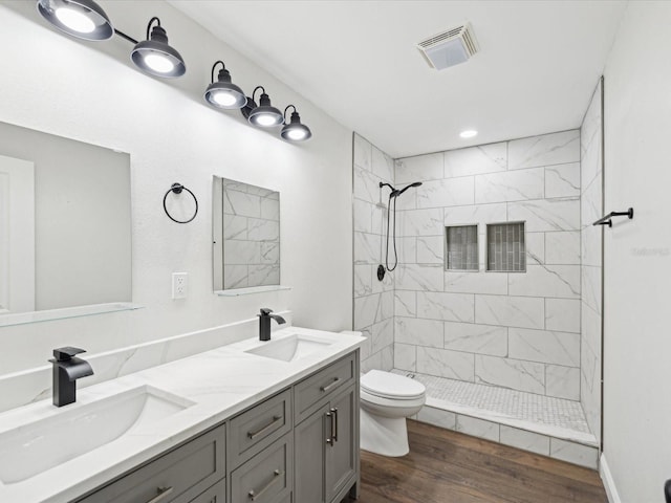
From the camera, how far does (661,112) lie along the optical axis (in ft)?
3.93

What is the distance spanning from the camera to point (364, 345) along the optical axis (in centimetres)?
325

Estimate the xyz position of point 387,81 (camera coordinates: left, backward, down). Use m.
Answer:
(-0.35, -2.29, -1.14)

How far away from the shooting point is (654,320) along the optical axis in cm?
126

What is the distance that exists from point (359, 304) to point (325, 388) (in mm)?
1549

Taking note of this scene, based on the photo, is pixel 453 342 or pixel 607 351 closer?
pixel 607 351

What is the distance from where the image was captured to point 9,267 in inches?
43.6

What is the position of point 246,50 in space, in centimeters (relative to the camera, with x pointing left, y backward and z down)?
(50, -194, -113)

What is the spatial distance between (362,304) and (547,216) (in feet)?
6.26

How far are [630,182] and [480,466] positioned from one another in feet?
6.55

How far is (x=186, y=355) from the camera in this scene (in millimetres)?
1617

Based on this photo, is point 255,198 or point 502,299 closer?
point 255,198

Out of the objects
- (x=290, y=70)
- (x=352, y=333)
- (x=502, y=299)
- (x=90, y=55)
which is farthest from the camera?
(x=502, y=299)

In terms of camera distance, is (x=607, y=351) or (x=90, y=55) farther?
(x=607, y=351)

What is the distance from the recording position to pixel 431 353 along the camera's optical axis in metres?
3.72

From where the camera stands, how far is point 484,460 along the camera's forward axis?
2441mm

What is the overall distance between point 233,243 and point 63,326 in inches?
33.1

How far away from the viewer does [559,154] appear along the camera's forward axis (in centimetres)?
315

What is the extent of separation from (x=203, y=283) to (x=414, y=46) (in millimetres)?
1715

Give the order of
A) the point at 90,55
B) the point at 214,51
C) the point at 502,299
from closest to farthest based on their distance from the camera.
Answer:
the point at 90,55 → the point at 214,51 → the point at 502,299

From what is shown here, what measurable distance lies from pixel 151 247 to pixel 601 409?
109 inches

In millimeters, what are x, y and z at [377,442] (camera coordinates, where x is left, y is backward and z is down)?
(-312, -2529, 1406)

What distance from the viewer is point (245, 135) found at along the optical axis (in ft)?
6.55
